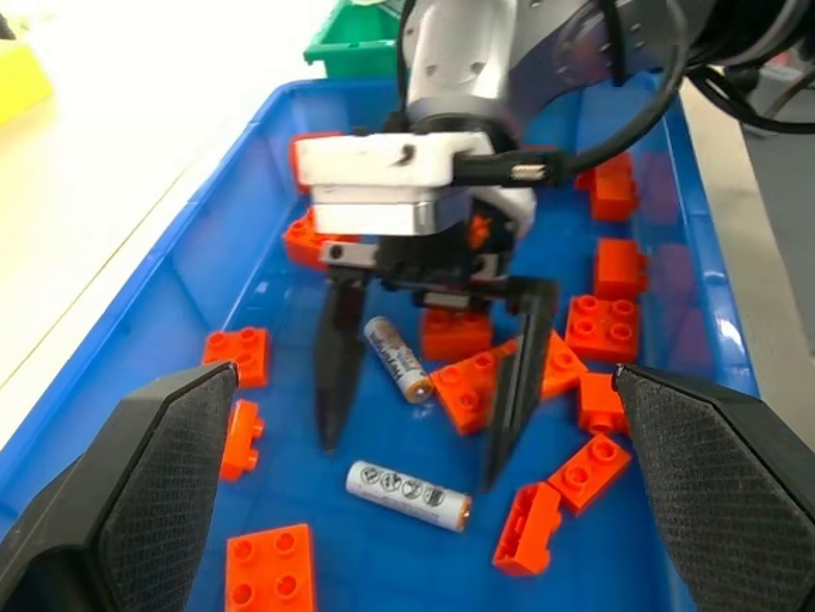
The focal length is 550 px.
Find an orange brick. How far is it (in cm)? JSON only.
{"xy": [270, 579], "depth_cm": 18.5}
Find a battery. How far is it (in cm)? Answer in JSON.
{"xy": [441, 506], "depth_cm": 19.2}
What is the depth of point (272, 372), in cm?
25.7
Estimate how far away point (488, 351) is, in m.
0.24
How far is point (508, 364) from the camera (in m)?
0.20
